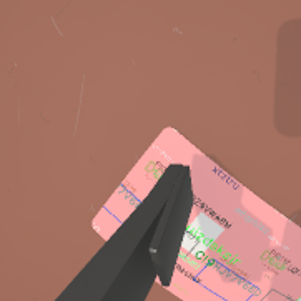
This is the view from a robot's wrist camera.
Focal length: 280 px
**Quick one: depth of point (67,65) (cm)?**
approx. 11.6 cm

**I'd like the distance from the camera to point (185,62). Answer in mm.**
approx. 102 mm

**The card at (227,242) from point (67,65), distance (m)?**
approx. 0.095 m

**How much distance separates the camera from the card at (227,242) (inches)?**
approx. 4.0 in

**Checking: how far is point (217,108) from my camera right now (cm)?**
approx. 10.0 cm

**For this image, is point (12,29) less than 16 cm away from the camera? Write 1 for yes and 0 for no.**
1

